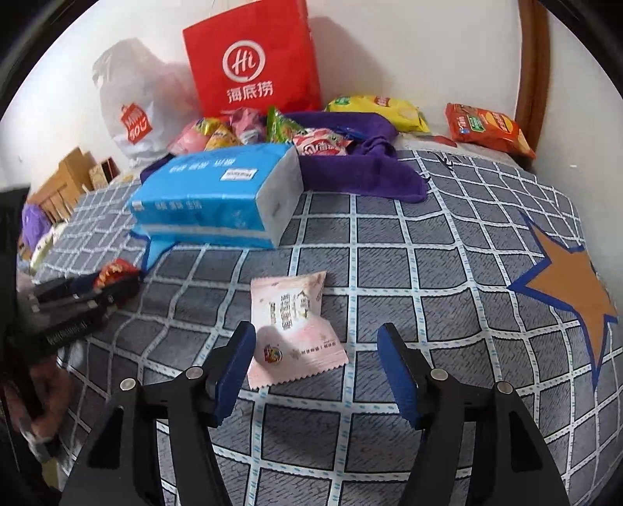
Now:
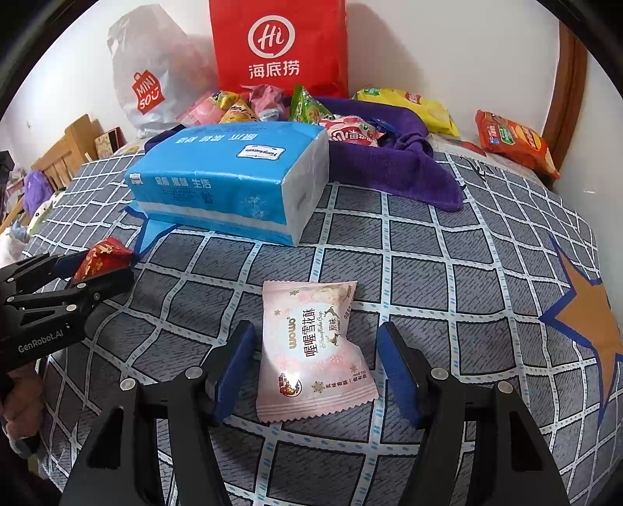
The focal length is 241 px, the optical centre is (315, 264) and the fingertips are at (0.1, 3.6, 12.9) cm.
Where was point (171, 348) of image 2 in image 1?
[178, 339]
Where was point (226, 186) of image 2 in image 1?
[213, 205]
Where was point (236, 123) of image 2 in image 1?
[219, 148]
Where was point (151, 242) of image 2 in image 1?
[155, 259]
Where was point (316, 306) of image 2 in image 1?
[291, 291]
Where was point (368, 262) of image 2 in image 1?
[337, 255]
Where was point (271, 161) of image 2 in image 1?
[247, 181]
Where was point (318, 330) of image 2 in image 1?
[292, 308]
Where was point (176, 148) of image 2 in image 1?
[170, 176]
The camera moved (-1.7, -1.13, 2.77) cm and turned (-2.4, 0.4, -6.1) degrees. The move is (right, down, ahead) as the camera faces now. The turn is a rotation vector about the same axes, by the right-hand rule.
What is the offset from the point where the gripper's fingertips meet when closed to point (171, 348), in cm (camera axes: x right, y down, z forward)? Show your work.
Match in image 1: (178, 339)
Lens distortion: too large to triangulate
Depth ≈ 10.9 cm
Right of the camera ≈ -7.9 cm
Down from the camera ≈ 4.6 cm
From the fingertips = (right, down, depth) - fingertips = (-7.9, 4.6, 10.9) - (0.1, 3.6, 12.9) = (-8.0, 1.0, -2.0) cm
Would closing now pinch that exact spot? no
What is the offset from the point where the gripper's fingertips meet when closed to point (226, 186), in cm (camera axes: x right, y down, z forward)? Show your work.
Match in image 1: (213, 205)
Lens distortion: small
Without the rotation = (213, 205) rotated by (2.4, -0.4, 6.1) degrees = (217, 183)
Disparity in x = 217 - 226 = -9 px, too small to triangulate
Depth ≈ 12.6 cm
Right of the camera ≈ -5.1 cm
Down from the camera ≈ -4.5 cm
From the fingertips = (right, down, depth) - fingertips = (-5.1, -4.5, 12.6) - (0.1, 3.6, 12.9) = (-5.2, -8.1, -0.3) cm
Would closing now pinch that exact spot? no
